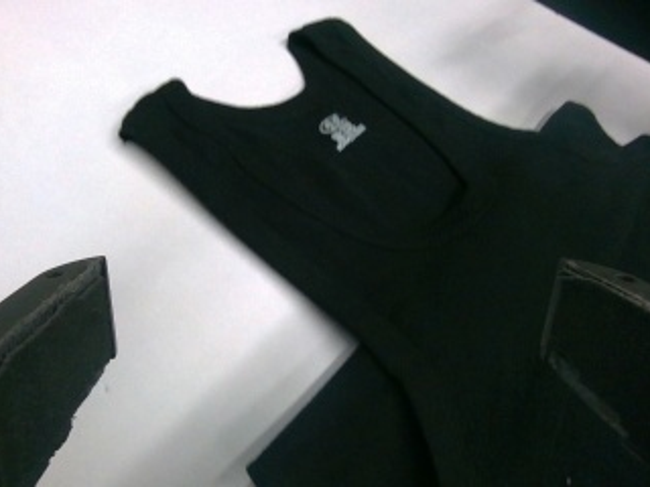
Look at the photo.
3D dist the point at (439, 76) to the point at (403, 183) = 0.146 m
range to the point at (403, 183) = 0.269 m
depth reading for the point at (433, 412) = 0.189 m
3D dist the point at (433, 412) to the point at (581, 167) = 0.224 m
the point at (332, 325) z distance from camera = 0.201 m
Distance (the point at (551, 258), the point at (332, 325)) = 0.144 m
